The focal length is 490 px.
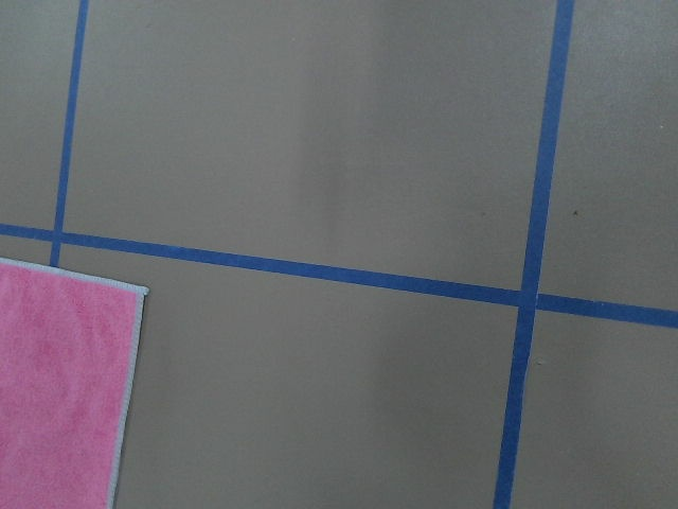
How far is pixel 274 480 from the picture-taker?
1.183 ft

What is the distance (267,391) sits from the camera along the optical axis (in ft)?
1.196

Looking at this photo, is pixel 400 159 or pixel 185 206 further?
pixel 185 206

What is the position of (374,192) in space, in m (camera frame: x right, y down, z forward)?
(0.025, -0.042, 0.344)

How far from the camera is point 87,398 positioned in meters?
0.414

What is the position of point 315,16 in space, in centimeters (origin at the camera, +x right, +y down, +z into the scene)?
(-1.8, -17.6, 36.3)

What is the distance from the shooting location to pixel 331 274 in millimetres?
352

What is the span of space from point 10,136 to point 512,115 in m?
0.444

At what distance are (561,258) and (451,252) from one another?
6.7 cm

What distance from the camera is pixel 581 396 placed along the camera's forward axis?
0.299 meters

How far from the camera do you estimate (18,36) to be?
0.458 metres

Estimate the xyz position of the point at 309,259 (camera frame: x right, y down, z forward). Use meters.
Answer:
(-0.022, 0.005, 0.357)

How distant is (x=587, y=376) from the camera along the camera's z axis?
0.977 ft

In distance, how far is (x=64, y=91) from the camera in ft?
1.435

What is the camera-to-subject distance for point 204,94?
39.1 cm

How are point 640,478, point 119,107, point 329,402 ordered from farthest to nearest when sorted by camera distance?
point 119,107 → point 329,402 → point 640,478

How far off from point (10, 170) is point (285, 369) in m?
0.327

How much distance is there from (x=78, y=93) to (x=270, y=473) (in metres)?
0.360

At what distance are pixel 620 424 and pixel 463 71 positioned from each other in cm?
24.3

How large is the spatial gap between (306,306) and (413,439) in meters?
0.117

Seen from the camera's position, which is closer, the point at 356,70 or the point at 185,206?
the point at 356,70

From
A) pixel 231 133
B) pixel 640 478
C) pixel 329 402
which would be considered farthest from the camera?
pixel 231 133

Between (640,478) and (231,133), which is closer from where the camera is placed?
(640,478)
